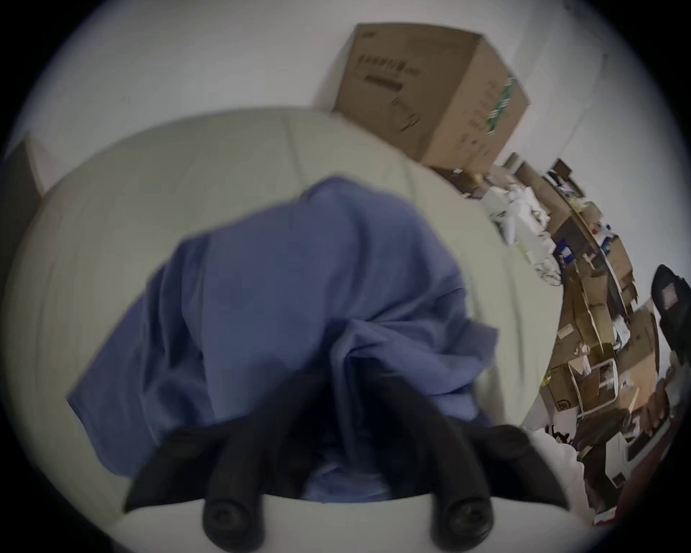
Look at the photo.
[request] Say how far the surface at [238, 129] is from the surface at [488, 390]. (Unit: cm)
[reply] 70.9 centimeters
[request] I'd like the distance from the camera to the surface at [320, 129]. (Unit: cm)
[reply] 47.9 centimeters
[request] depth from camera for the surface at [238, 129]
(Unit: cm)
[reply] 38.5 centimeters
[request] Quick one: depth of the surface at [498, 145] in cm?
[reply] 58.4 centimeters
